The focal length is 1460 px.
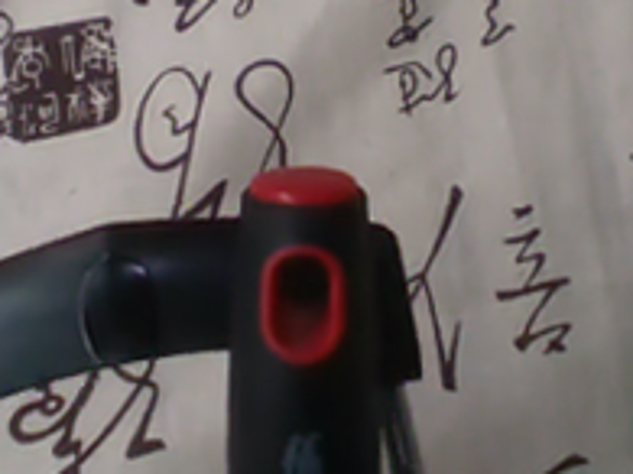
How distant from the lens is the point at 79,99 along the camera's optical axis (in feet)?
1.318

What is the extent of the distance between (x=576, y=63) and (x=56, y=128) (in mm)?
142

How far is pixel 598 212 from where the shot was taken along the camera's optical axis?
386 mm

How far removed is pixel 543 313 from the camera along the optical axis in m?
0.385

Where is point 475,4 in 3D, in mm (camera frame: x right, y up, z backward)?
(43, 63, -395)

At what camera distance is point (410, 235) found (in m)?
0.390

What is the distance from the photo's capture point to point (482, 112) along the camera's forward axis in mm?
392

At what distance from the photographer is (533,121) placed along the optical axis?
39.1cm

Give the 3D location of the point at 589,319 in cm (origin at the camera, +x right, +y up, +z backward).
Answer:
(7.1, -2.1, -38.3)

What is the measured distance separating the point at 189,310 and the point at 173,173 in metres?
0.122

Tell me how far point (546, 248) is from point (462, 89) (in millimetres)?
48

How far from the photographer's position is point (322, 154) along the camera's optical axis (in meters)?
0.392

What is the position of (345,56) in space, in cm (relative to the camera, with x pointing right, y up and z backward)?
(0.8, 4.9, -39.6)

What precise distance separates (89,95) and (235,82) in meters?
0.041

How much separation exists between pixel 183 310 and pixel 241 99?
12.9 centimetres

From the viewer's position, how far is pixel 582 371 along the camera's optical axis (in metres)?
0.382

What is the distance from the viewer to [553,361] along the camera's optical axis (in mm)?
383
